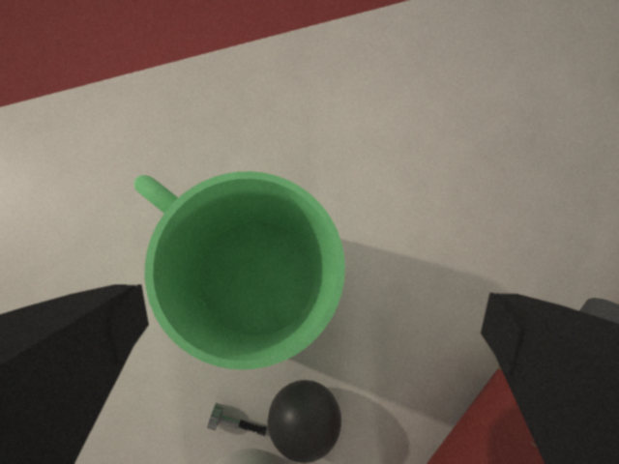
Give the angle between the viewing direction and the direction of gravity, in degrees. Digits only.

11

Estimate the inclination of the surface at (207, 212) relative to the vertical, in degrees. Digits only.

1

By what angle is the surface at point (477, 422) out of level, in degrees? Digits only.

80

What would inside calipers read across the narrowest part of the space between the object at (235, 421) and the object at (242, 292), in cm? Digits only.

4.0

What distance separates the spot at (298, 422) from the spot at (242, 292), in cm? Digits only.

8.4

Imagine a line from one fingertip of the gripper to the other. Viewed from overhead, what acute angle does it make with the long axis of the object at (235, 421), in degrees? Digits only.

16

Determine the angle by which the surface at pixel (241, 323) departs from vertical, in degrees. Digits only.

90

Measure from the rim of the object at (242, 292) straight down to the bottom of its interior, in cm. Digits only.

8.5

